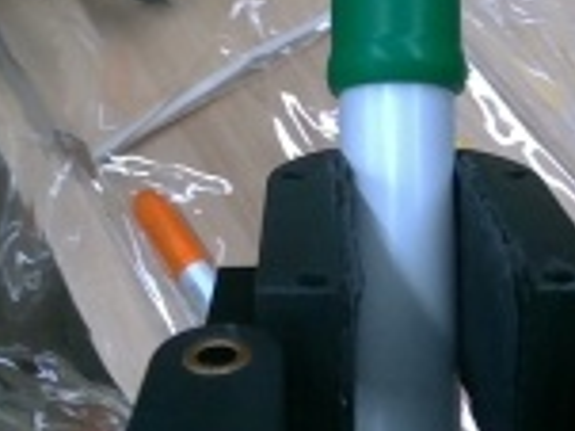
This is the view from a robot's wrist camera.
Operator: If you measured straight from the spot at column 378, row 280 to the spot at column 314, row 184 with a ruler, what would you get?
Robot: 14 millimeters
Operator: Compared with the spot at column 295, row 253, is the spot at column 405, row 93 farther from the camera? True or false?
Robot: True
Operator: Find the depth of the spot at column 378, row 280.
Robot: 102 millimeters
